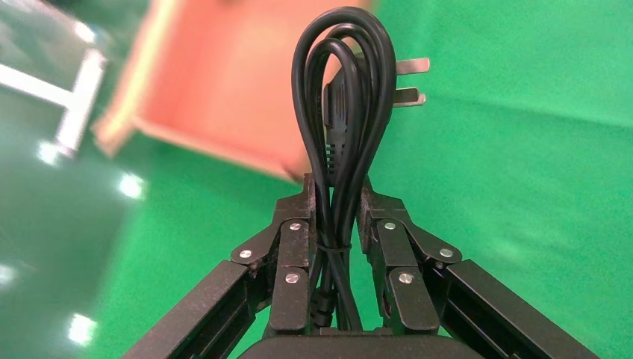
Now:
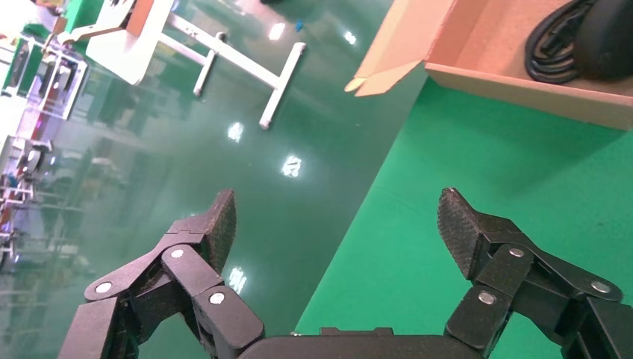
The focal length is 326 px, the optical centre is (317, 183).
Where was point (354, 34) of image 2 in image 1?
hidden
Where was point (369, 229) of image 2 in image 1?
[126, 297]
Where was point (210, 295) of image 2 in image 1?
on the gripper
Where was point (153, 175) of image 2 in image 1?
out of view
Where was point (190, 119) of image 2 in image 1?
out of view
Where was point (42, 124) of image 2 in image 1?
out of view
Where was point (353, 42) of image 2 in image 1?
hidden
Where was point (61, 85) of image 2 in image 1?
out of view
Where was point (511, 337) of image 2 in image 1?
out of view
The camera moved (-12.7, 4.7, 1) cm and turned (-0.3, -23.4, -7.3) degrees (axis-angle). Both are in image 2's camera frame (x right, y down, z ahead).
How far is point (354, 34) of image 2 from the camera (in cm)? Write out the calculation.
Match in image 1: hidden, so can't triangulate
Estimated depth ≈ 143.7 cm
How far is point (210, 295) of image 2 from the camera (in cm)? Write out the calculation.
Match in image 1: it moves with the camera, so can't triangulate
Estimated depth ≈ 8.8 cm
